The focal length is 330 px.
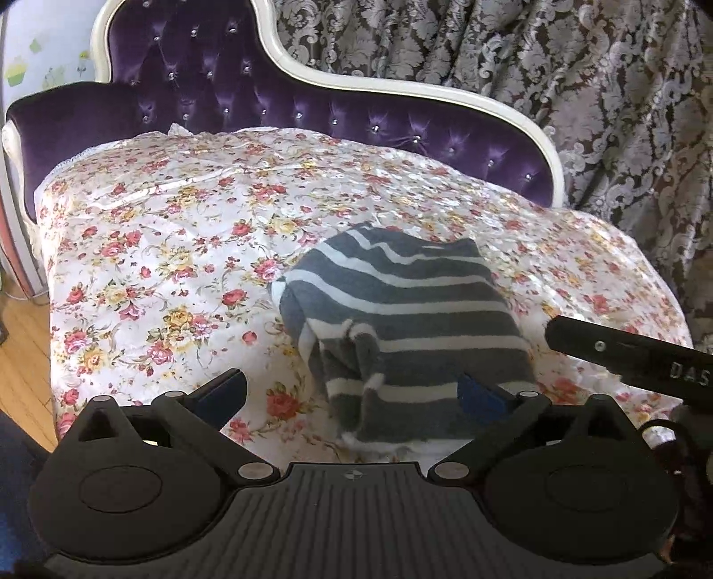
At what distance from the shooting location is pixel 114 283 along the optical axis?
0.888 ft

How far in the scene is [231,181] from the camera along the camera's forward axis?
16.35 inches

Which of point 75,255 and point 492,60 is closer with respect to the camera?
point 75,255

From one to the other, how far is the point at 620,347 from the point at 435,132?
2.220ft

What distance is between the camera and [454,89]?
62.4 cm

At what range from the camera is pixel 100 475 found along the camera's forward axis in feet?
0.155

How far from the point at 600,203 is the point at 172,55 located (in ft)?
3.728

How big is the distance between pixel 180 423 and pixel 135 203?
412 mm

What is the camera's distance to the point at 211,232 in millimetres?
345

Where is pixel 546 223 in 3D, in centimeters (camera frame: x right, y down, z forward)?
(38.5, -15.0, 56.4)

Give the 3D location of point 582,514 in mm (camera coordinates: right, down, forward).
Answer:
(42, 39, 40)

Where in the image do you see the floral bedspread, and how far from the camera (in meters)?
(170, 250), 0.318 meters

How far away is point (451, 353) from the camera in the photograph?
210mm

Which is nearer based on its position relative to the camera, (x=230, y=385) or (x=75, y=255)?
(x=230, y=385)

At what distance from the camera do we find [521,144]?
636 mm

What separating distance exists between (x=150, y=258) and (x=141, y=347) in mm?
124

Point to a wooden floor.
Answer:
(22, 356)

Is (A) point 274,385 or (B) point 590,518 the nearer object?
(B) point 590,518

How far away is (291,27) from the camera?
23.35 inches
